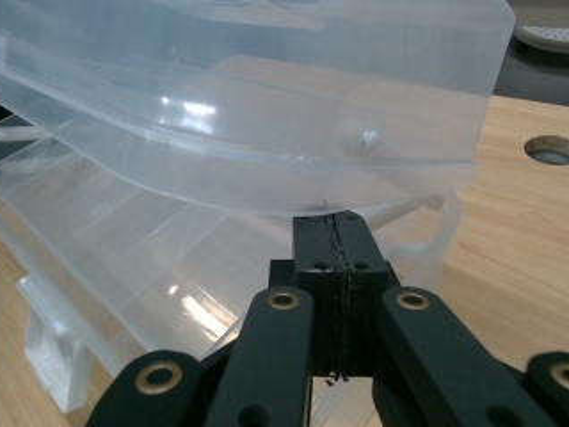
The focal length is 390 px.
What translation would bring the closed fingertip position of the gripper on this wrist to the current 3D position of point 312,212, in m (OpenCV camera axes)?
(-0.002, -0.007, 0.017)

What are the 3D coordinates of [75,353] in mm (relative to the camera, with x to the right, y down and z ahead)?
(-113, 76, 211)

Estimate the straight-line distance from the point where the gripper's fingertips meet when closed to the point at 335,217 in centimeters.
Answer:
1.2

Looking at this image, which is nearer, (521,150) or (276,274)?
(276,274)

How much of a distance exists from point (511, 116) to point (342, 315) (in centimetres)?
43.3

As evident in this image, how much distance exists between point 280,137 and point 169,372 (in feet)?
0.268

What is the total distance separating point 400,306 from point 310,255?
0.082 feet

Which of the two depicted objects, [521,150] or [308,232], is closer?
[308,232]

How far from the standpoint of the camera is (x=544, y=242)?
29.4 cm

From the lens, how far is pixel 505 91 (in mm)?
1530

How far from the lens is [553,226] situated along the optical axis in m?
0.303

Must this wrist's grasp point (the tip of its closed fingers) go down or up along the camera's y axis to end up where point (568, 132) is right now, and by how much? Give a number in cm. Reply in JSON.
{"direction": "up", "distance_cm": 8.9}

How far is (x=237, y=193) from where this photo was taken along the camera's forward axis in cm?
12.7

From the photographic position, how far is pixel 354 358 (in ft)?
0.273

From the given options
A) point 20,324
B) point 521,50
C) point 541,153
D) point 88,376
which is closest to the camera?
point 88,376

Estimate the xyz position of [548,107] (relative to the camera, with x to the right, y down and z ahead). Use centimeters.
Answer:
(29.2, -11.7, 41.8)

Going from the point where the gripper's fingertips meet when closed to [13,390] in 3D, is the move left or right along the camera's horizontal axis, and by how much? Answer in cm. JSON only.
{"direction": "left", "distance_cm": 21.5}

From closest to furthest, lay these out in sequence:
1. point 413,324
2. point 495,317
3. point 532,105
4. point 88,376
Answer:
point 413,324 → point 88,376 → point 495,317 → point 532,105

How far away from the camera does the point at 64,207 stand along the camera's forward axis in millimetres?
295

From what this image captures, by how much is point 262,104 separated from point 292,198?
31 millimetres

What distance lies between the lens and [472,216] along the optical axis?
1.078ft

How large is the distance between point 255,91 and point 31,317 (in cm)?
22.5

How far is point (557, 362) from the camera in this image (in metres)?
0.057

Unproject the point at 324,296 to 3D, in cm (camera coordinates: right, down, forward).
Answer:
(0.9, 1.8, 8.2)

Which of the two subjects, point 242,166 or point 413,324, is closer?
point 413,324

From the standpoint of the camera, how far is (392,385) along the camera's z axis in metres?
0.072

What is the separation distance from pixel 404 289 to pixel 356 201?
0.069m
